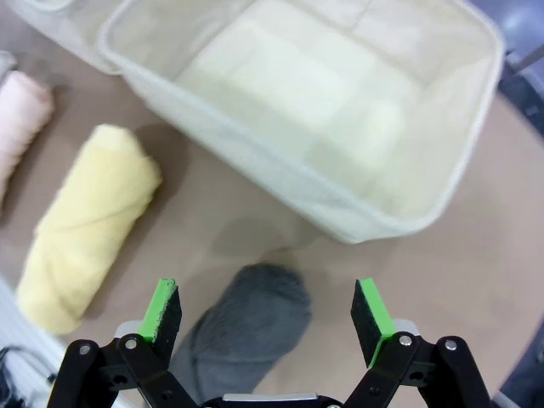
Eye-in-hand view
**What is the distance between the camera and pixel 262,263?**
0.300 m

**How far into the scene is pixel 140,334, counting from the camera?**
0.096 m

**how far pixel 87,286 from pixel 140,334**
0.218 m

**Please estimate how far pixel 439,227 lies from pixel 262,263.**
0.190 m

**What's the camera depth reading for pixel 439,227?**
0.297 m

